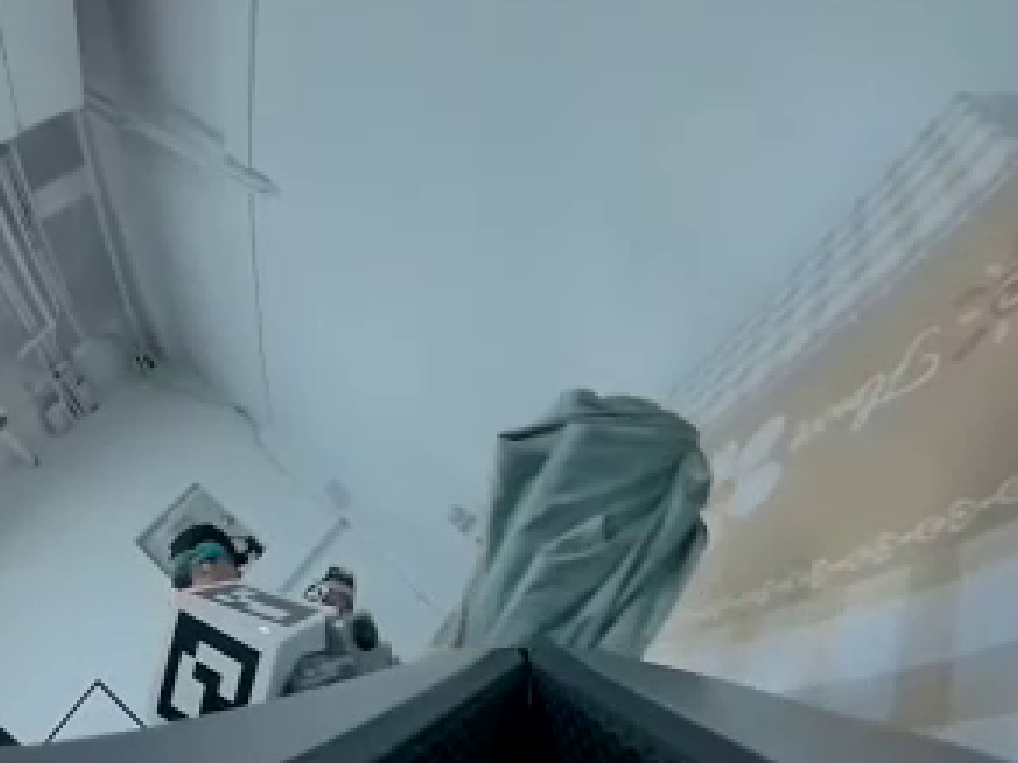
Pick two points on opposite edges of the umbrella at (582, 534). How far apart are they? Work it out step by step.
Physical size ≈ 8.1 cm
Edges: (489, 506), (693, 568)
Apparent size = √((693 - 489)² + (568 - 506)²) = 213 px
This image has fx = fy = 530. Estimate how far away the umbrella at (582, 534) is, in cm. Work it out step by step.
Distance = focal length · physical size / apparent size = 530 · 8.1 / 213 = 20.2 cm
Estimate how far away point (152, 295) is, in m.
1.942
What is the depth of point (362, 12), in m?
0.843
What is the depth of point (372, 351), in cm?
147.1
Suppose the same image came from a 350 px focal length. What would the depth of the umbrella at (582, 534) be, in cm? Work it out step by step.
Distance = focal length · physical size / apparent size = 350 · 8.1 / 213 = 13.3 cm
